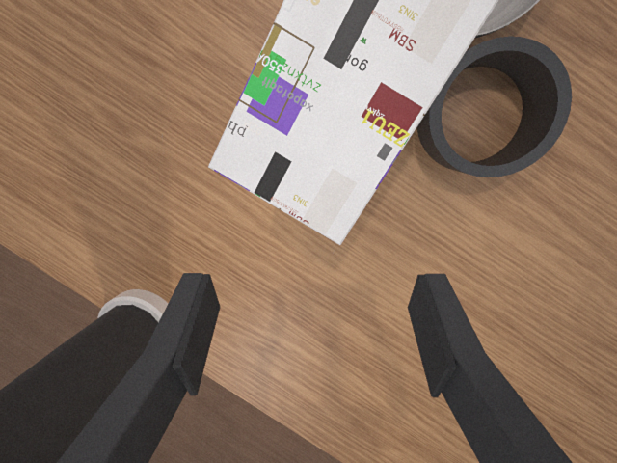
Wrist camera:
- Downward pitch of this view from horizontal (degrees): 73
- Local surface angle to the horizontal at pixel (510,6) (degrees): 47
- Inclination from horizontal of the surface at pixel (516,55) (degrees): 89
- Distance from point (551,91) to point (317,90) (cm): 20
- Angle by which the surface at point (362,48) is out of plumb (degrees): 90
